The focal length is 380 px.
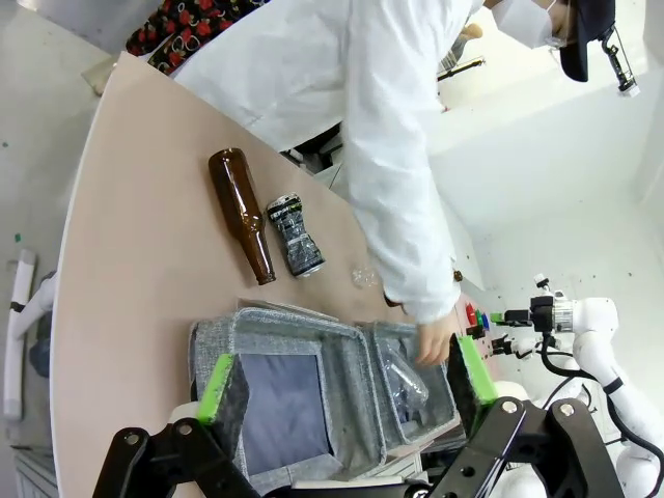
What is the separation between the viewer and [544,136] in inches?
88.04

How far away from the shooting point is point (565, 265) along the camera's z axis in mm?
2843

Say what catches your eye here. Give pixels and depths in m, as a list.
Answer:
- dark can (295, 237): 0.591 m

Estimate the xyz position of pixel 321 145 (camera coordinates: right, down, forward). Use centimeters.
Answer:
(-9.5, -91.2, 306.6)

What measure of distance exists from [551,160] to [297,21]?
8.440 feet

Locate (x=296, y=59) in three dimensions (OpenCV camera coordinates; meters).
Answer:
(-0.058, -0.314, 0.550)

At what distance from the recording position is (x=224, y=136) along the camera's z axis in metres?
0.570

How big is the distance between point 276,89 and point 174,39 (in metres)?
0.879

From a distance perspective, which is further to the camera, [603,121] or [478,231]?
[478,231]

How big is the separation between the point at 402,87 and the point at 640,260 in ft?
10.348

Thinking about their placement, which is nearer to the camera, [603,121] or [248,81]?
[248,81]

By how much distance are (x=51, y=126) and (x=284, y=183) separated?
104.0 centimetres

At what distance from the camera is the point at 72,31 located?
116.4cm

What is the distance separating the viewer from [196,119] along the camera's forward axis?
522 mm

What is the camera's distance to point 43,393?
2.327ft

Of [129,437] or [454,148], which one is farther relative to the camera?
[454,148]

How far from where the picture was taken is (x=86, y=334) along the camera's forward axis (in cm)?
29.5

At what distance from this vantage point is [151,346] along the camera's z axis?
35.5cm
